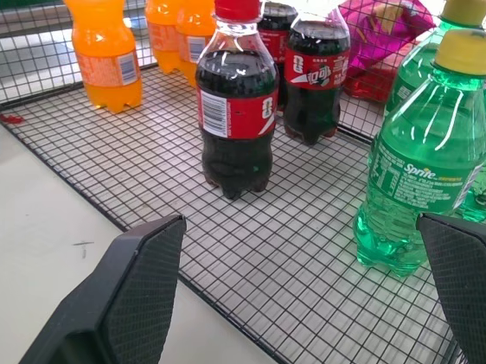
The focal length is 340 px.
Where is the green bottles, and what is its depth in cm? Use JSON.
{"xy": [426, 160], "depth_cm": 19.1}
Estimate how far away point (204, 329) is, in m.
0.215
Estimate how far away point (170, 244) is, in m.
0.091
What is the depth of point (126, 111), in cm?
40.1
